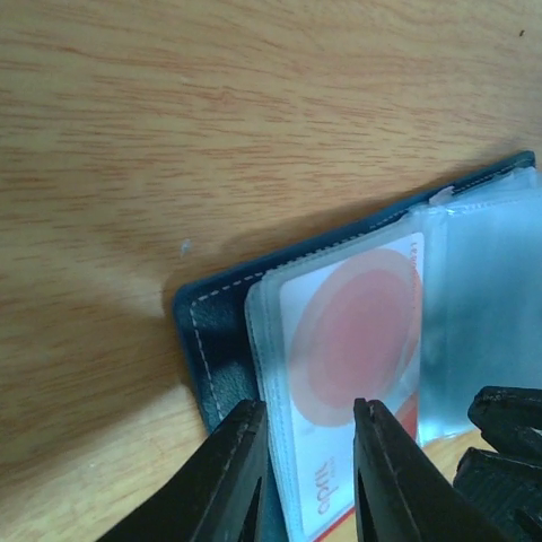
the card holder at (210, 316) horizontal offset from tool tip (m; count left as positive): 0.023
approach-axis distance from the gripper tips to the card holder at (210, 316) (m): 0.013
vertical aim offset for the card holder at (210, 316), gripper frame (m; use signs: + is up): 0.019
